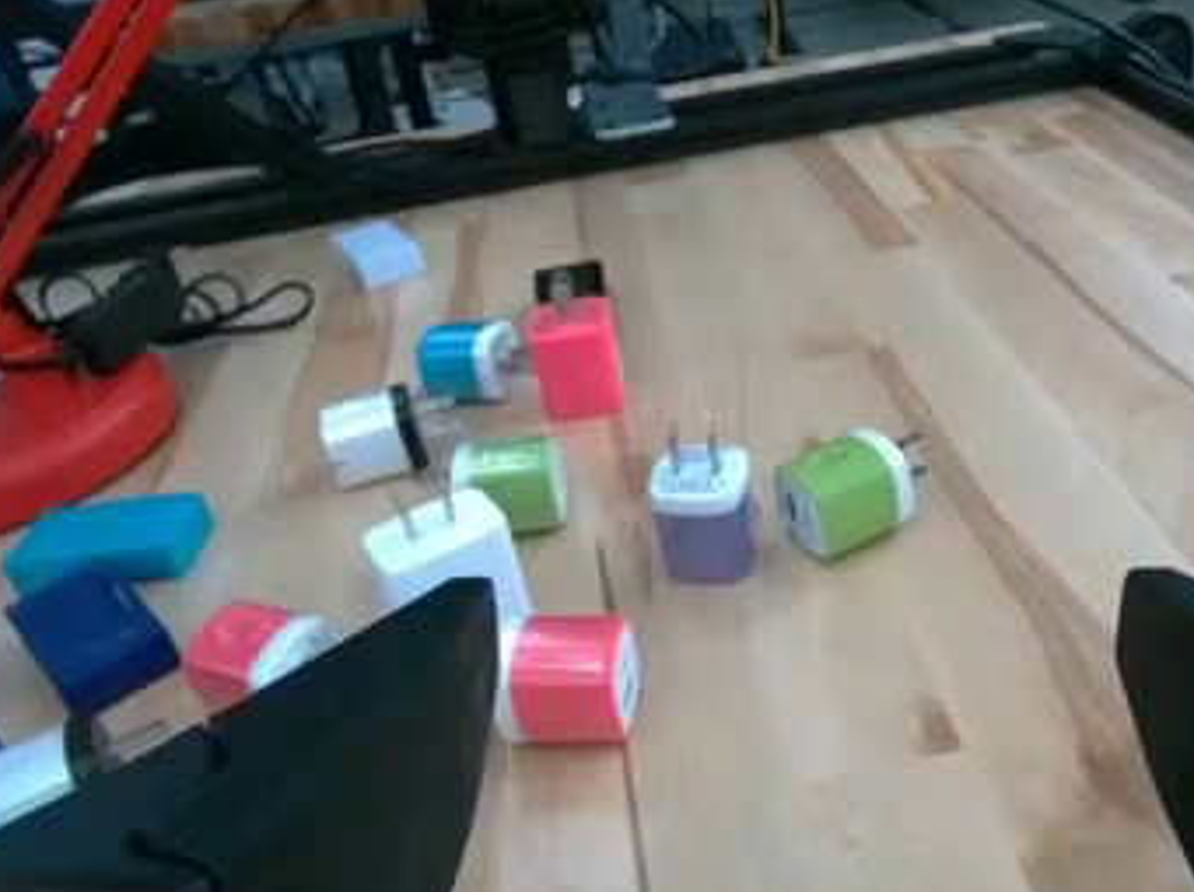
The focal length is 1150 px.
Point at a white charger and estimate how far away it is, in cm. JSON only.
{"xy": [442, 540], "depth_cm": 33.6}
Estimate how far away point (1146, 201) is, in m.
0.578
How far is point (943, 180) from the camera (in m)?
0.639
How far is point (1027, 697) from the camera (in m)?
0.307
